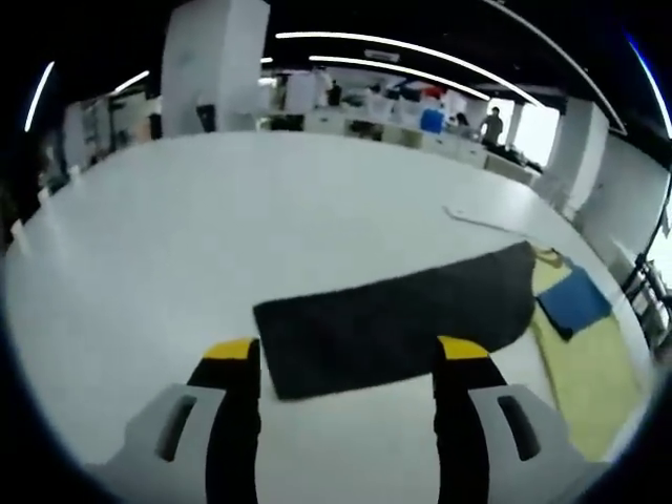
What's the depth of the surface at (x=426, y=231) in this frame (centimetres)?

Approximately 31.7 centimetres.

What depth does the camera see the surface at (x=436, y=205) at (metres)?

Approximately 0.402 metres.

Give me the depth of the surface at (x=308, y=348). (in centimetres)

Approximately 15.6 centimetres.

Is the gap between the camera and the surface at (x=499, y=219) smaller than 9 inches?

No.

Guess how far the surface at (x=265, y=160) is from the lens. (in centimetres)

Approximately 50.5 centimetres.

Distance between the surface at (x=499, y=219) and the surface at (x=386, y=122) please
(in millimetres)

Approximately 1918 millimetres.

